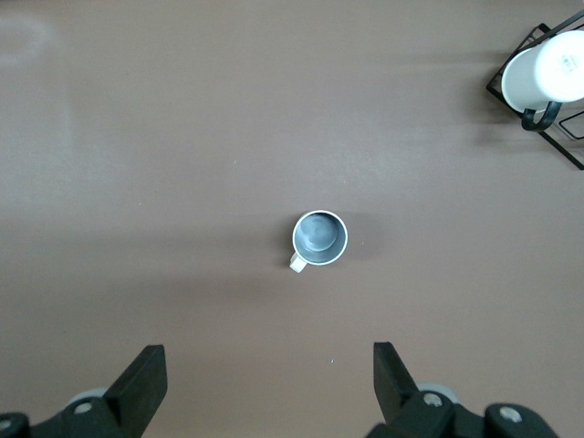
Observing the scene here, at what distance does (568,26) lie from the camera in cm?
57.6

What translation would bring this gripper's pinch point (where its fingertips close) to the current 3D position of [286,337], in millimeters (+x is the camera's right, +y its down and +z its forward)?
(-2, 152, 477)

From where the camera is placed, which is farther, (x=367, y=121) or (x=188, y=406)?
(x=188, y=406)

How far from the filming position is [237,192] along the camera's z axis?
2.035 feet

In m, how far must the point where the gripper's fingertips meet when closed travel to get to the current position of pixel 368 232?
0.48

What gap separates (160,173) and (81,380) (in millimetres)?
418

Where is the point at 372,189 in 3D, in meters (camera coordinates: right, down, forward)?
(0.136, -0.054, 0.613)

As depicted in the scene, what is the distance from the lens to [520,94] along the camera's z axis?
51.3cm

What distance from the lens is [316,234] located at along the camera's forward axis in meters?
0.62

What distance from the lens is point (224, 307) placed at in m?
0.64

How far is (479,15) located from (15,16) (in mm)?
788

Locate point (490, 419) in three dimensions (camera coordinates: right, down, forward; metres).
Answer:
(0.053, 0.054, 0.095)

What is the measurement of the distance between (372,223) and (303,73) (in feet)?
0.93

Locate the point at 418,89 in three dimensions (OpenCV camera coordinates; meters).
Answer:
(0.211, -0.222, 0.596)

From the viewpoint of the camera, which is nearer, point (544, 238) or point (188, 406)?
point (544, 238)

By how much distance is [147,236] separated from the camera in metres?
0.63

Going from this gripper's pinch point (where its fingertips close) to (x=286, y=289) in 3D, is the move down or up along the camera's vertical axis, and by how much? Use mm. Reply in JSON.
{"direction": "down", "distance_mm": 64}

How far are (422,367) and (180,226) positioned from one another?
1.656 ft

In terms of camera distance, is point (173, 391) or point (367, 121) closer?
point (367, 121)

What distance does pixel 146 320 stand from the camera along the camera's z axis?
25.35 inches

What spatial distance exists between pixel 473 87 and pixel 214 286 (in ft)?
1.85

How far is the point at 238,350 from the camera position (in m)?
0.65

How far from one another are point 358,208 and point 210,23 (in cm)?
40.5

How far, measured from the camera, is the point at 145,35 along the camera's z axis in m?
0.60

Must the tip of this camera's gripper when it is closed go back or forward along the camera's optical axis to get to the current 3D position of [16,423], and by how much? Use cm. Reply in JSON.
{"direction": "back", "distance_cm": 6.6}
